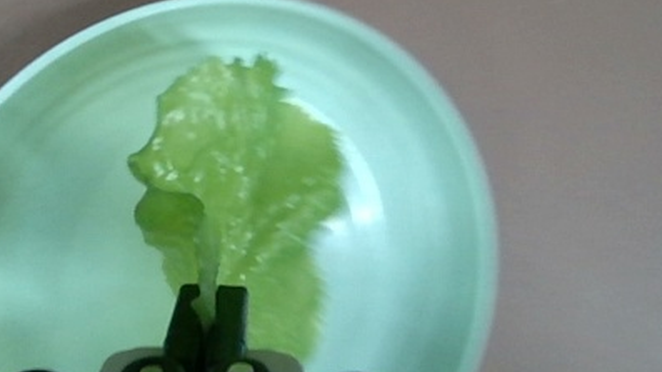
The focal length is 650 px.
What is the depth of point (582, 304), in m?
0.29
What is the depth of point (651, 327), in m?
0.31
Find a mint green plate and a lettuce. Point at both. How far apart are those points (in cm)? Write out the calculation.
Mint green plate: pixel (14, 247), depth ≈ 19.4 cm
Lettuce: pixel (239, 189), depth ≈ 18.2 cm
Offset in the image plane ≈ 7.1 cm
Depth offset = 19.4 - 18.2 = 1.2 cm
Total distance = sqrt(offset in the image plane^2 + depth offset^2) = sqrt(7.1^2 + 1.2^2) = 7.2 cm
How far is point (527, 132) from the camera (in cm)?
27.3
